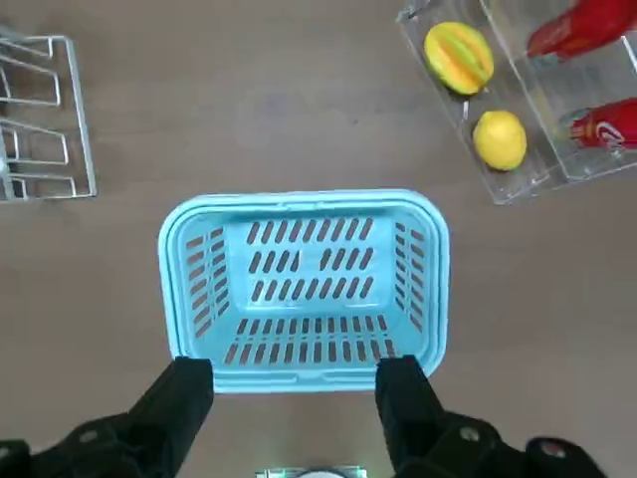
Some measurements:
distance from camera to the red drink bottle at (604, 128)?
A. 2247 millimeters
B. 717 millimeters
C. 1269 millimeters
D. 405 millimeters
D
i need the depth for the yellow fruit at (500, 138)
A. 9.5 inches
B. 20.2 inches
B
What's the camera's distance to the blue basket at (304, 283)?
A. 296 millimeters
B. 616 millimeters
B
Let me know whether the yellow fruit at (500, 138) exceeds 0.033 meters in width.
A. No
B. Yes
B
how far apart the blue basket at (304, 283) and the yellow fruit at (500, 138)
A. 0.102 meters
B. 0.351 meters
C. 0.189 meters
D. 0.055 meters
B
